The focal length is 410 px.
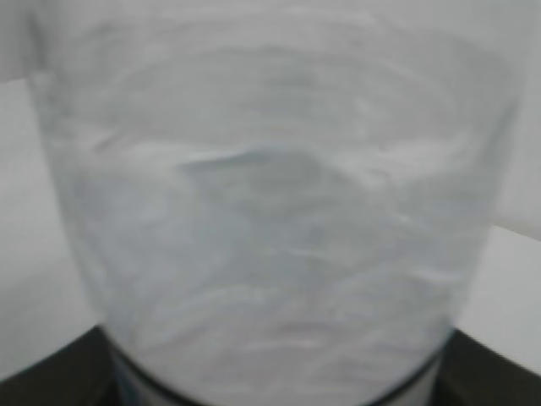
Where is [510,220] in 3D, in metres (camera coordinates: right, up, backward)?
(0.243, -0.033, -0.427)

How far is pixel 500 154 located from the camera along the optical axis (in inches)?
15.82

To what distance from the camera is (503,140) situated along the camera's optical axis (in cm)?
39.6

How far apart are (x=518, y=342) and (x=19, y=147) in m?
0.640

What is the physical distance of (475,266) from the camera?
375 millimetres

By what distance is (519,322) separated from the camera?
0.319 metres

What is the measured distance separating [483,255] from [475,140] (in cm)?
10.7

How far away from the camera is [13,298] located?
1.139 feet

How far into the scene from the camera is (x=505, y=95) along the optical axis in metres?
0.380

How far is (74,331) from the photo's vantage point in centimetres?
31.6

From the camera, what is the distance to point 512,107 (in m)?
0.382

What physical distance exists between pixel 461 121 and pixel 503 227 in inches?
5.02

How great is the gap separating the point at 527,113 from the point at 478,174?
0.067 meters

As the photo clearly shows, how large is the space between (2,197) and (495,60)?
21.20 inches

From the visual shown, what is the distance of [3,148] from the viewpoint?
1.965 ft

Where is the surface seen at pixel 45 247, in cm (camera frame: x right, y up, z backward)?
(-22.0, -5.8, -40.4)

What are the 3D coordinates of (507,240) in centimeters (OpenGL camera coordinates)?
(22.9, -5.1, -40.7)
